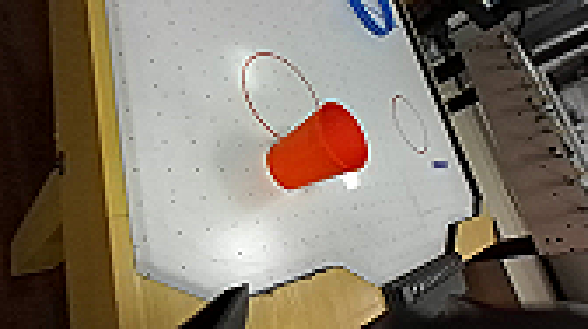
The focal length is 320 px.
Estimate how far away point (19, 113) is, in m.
0.870
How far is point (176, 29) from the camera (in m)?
0.316
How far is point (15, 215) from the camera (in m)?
0.783
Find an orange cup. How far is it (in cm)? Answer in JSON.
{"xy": [320, 152], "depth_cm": 27.9}
